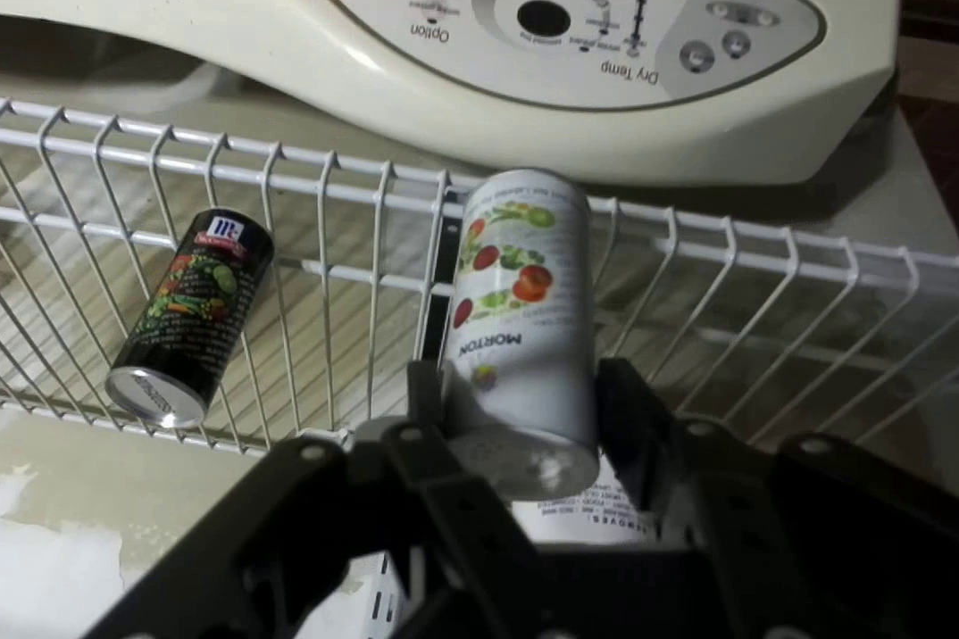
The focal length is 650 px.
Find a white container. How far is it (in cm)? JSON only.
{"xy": [522, 301], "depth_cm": 16.9}
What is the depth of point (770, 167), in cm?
47.2
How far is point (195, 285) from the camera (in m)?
0.267
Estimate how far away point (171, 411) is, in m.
0.265
